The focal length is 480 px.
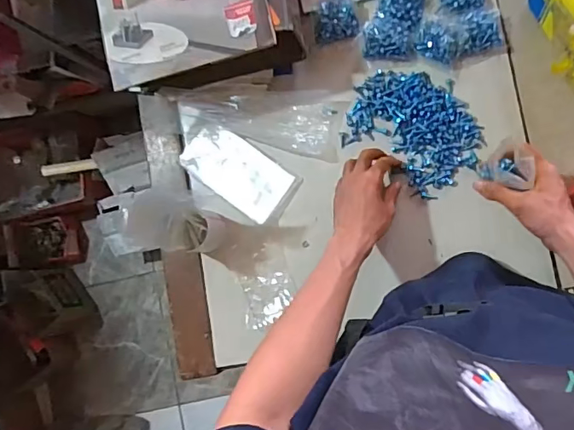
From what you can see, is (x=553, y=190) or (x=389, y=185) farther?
(x=389, y=185)

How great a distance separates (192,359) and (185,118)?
1.112ft

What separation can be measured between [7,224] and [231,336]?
4.080 ft

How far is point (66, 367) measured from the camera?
1.690m

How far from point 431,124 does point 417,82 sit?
0.207 feet

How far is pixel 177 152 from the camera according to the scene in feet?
2.488

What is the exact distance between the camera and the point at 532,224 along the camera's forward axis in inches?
18.98

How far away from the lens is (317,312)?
451 millimetres

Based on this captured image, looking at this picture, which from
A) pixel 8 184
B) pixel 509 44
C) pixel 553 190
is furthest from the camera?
pixel 8 184

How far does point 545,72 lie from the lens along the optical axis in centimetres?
59.0

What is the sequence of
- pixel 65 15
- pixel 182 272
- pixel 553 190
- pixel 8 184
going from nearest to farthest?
pixel 553 190, pixel 182 272, pixel 65 15, pixel 8 184

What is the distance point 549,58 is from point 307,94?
33.4 centimetres

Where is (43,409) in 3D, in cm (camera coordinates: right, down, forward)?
(-73.0, 60.7, 168.0)

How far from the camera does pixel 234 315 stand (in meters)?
0.695

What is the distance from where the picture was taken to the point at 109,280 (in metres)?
1.680

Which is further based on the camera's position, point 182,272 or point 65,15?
point 65,15

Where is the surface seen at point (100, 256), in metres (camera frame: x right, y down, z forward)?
(-0.558, 0.131, 1.652)

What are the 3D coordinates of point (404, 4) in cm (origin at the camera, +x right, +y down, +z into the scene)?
(16.2, -28.7, 63.9)

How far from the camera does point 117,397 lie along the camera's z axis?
1.681 m

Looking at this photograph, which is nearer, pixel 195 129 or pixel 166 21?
pixel 166 21

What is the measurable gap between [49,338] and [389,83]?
1.355 metres

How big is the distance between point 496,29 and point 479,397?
0.517 metres

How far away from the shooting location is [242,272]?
69.5cm
